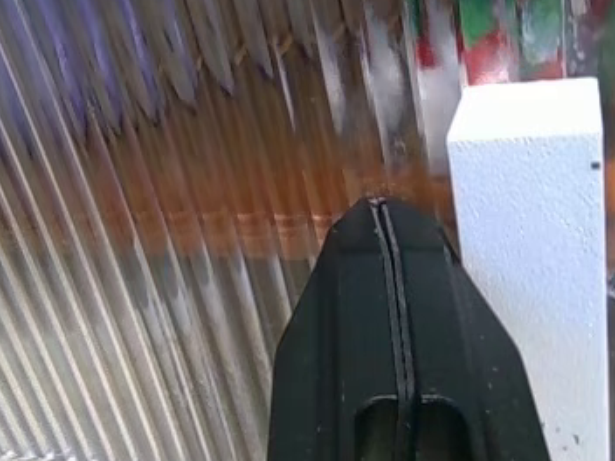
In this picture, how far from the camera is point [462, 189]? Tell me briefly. Looks like 9.6 cm.
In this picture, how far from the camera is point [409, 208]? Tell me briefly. Looks like 10.7 cm.
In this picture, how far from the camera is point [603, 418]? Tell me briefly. Looks like 11.0 cm.
